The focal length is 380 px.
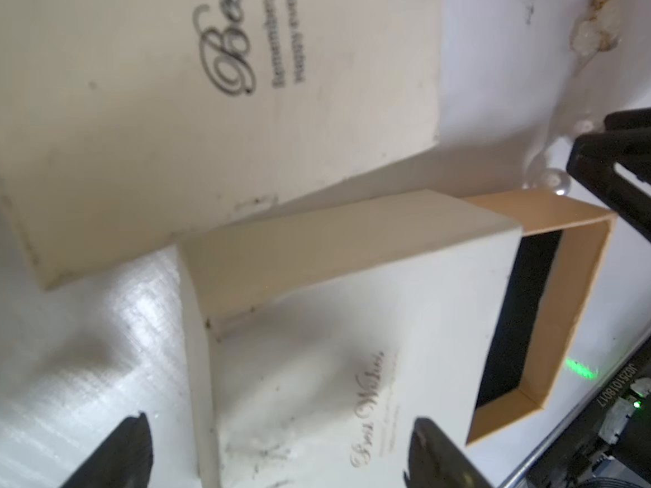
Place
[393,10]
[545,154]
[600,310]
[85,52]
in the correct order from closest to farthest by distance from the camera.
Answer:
[85,52] → [393,10] → [545,154] → [600,310]

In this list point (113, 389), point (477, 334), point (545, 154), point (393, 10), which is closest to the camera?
point (393, 10)

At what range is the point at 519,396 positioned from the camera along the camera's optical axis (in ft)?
0.645

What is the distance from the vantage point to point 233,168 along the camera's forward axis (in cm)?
5.9

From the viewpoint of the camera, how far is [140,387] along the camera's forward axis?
0.105m

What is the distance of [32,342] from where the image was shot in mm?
84

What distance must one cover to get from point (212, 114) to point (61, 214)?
0.083 ft

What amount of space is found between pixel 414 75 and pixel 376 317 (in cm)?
5.2

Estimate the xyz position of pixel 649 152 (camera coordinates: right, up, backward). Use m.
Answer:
(0.123, 0.034, -0.160)

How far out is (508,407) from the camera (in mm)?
191

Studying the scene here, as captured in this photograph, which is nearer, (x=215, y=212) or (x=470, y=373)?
(x=215, y=212)

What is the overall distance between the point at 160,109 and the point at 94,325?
0.066 m

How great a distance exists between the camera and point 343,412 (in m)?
0.102

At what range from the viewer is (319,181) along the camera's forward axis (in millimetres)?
69

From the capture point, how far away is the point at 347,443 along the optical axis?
10.8 cm

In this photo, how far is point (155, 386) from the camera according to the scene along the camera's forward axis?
10.8 centimetres

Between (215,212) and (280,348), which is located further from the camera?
(280,348)

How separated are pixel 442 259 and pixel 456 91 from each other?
0.061 m

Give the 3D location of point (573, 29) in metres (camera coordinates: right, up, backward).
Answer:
(0.091, 0.075, -0.149)

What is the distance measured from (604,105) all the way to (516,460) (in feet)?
0.749

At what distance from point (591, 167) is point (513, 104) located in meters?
0.045

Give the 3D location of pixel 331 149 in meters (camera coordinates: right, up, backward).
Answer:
(0.001, 0.016, -0.068)

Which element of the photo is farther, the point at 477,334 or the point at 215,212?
the point at 477,334
